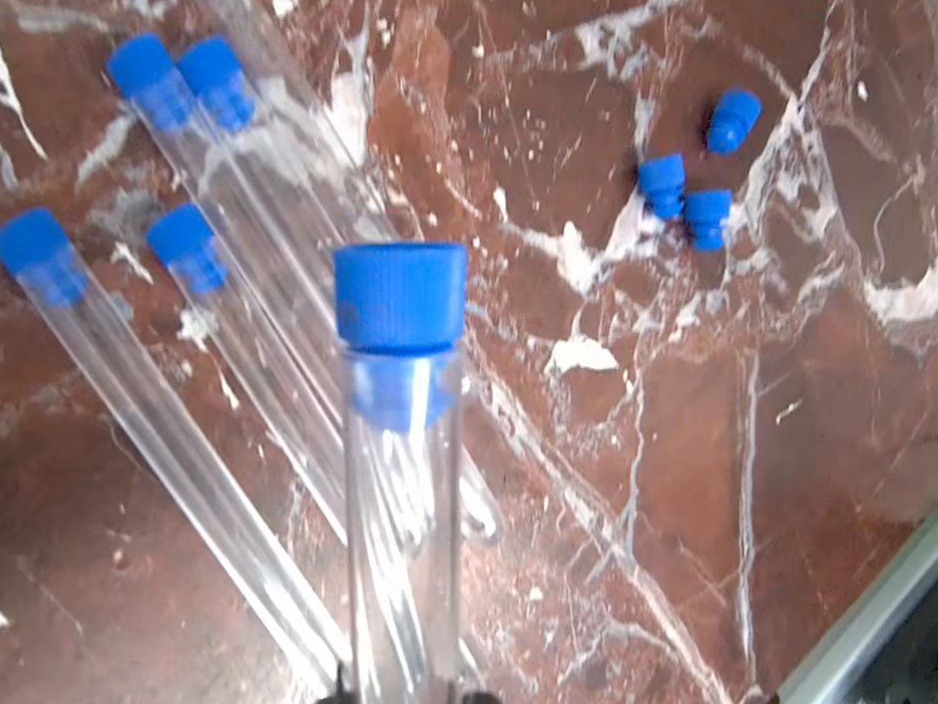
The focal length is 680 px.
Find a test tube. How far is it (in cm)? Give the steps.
Position in the image: (37, 255)
Endpoints: (14, 220), (338, 669)
Size in the image = √((338 − 14)² + (669 − 220)²) = 554 px
Real size ≈ 14.1 cm
Distance from the camera = focal length × real size / size in the image = 680 × 14.1 / 554 = 17.3 cm
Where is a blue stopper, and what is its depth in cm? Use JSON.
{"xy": [184, 246], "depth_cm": 17.5}
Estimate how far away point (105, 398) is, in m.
0.176
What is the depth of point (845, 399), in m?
0.297
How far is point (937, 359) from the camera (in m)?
0.327
